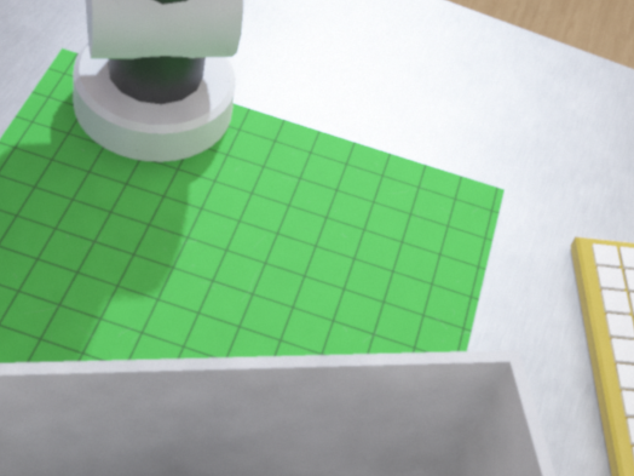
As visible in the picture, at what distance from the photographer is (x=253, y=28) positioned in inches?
33.67

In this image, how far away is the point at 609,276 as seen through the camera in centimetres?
73.1

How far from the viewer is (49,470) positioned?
1.443 feet

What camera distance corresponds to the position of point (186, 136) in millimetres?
735

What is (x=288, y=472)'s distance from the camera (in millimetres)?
470

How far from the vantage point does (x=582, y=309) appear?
0.727m

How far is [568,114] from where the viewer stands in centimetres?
85.1

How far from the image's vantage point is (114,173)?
2.419 feet

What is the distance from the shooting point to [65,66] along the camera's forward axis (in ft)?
2.604
